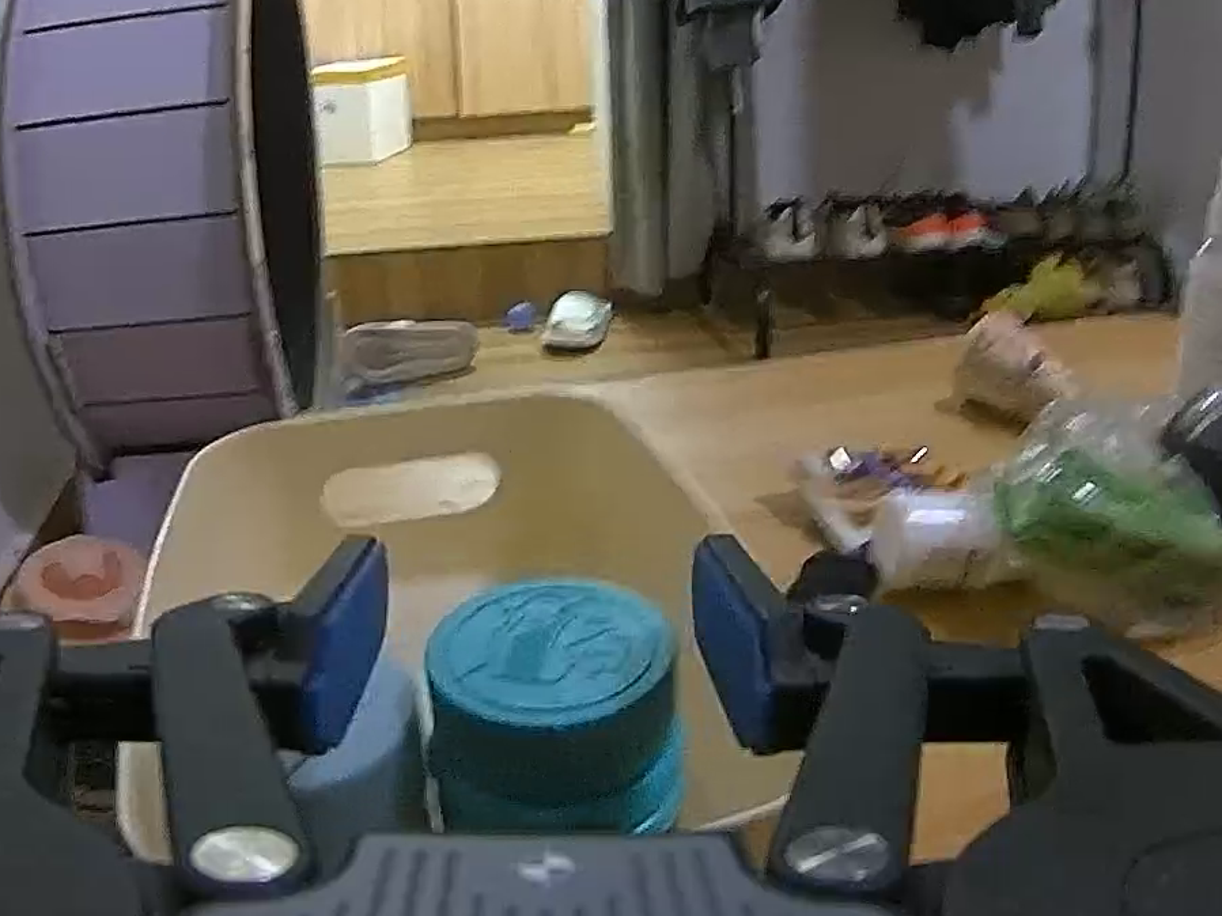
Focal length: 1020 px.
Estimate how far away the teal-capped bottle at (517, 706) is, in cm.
17.3
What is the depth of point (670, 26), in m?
1.99
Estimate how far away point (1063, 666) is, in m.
0.09
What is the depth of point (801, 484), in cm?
38.4
